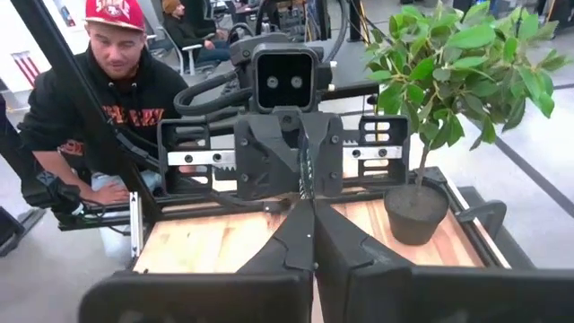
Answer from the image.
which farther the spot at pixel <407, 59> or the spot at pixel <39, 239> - The spot at pixel <39, 239>.
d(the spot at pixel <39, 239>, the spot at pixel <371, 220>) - 94.9 in.
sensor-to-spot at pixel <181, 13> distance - 127.2 in.
